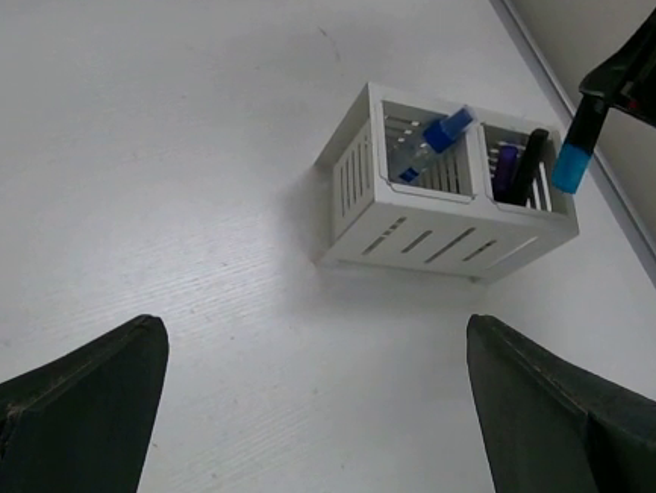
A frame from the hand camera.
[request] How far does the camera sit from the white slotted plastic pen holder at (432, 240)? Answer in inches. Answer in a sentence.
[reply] Along the camera's viewing axis, the white slotted plastic pen holder at (432, 240) is 19.3 inches out.
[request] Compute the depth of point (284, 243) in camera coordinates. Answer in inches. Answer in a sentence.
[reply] In camera coordinates, point (284, 243) has a depth of 20.9 inches.
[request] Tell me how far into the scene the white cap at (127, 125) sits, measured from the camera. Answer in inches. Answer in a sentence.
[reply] I don't see the white cap anywhere in the frame.
